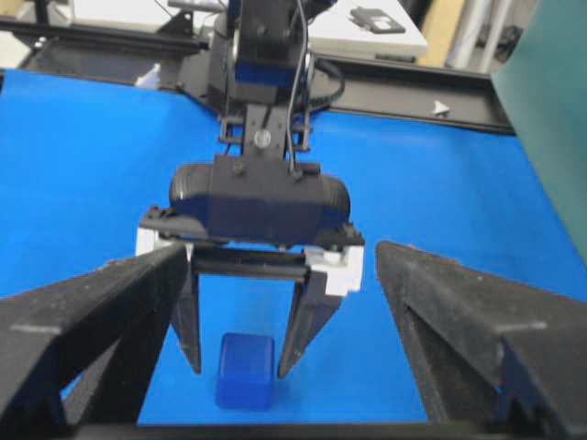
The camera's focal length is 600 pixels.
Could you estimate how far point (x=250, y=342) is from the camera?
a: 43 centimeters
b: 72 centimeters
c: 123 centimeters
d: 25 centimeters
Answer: a
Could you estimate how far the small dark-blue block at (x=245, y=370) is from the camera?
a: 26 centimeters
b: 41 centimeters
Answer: b
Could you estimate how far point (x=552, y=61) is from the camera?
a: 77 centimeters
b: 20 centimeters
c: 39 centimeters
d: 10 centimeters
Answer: a
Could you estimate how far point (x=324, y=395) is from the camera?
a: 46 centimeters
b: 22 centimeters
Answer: a
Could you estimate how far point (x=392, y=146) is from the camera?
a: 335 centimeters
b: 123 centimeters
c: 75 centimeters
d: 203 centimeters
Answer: c
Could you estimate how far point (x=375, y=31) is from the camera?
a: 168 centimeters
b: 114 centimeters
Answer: b
